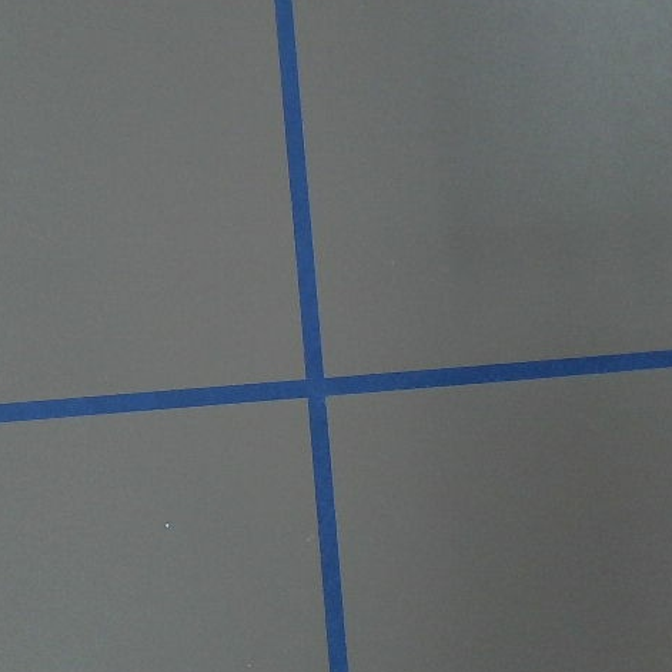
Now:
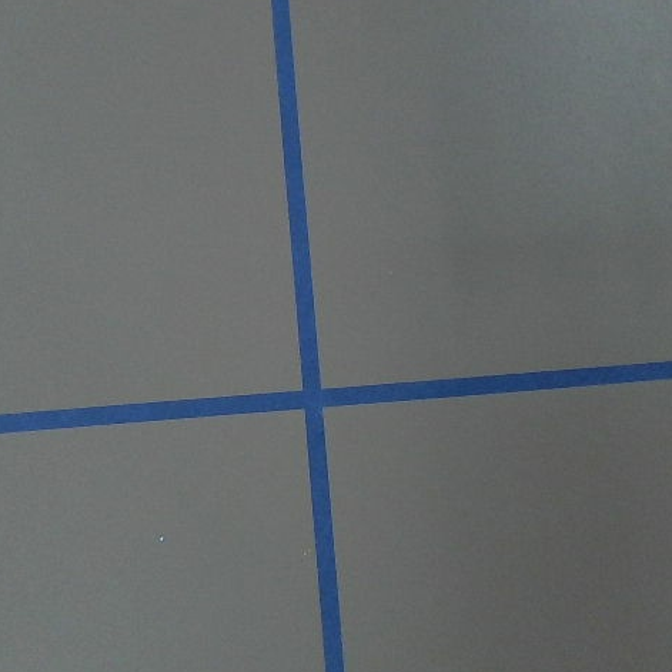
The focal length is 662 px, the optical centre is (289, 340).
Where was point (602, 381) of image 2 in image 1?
[601, 370]
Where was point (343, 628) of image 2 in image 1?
[345, 612]
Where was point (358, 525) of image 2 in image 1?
[361, 512]
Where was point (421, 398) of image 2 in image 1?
[423, 387]
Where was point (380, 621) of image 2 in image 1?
[382, 605]
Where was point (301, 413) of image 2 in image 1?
[304, 401]
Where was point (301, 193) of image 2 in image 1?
[304, 183]
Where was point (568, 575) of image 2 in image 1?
[566, 559]
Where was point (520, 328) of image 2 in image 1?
[520, 318]
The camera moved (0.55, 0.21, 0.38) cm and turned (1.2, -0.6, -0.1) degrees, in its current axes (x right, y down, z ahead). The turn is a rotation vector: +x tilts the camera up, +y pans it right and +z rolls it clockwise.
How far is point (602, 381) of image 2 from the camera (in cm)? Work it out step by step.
In image 1: (601, 370)
Lens distortion: small
With the camera's turn undone = (601, 370) rotated by (-1.2, 0.6, 0.1) degrees = (610, 385)
Shift in x = 610 - 602 = 8 px, too small to triangulate
Estimated depth ≈ 37.3 cm
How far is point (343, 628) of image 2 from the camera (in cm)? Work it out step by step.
In image 1: (345, 612)
Lens distortion: small
With the camera's turn undone = (345, 612) rotated by (-1.2, 0.6, 0.1) degrees = (352, 629)
Shift in x = 352 - 343 = 9 px, too small to triangulate
Estimated depth ≈ 35.8 cm
